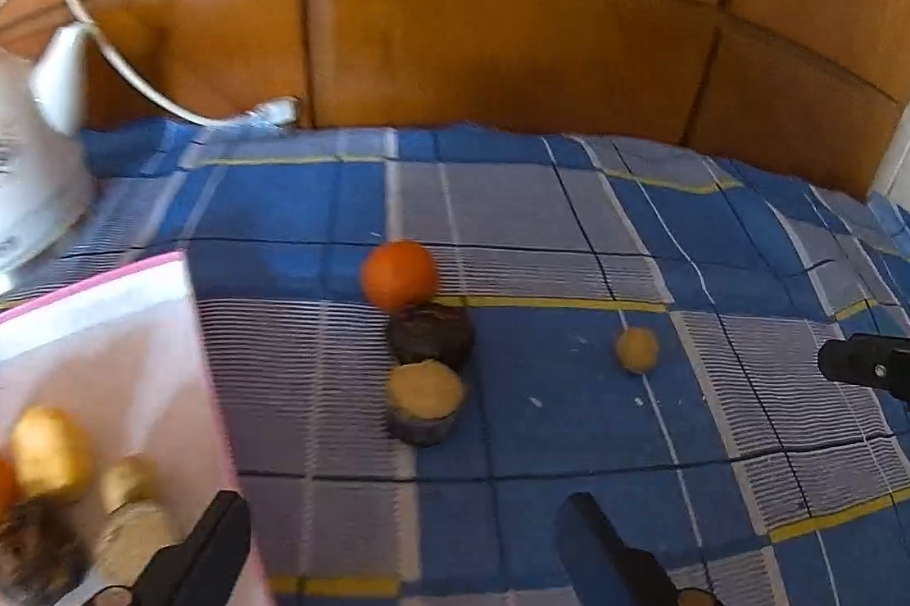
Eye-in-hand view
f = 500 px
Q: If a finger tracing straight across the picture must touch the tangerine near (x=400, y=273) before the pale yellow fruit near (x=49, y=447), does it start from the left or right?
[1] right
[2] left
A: [1] right
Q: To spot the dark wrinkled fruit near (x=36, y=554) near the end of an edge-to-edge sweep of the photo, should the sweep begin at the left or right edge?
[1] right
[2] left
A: [1] right
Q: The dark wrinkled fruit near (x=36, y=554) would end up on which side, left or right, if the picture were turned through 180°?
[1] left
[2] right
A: [2] right
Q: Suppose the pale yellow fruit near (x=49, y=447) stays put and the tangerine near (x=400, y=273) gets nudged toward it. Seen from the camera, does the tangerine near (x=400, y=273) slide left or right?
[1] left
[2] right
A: [1] left
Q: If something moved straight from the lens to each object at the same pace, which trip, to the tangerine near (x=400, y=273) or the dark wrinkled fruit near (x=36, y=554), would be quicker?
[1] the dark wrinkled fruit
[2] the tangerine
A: [1] the dark wrinkled fruit
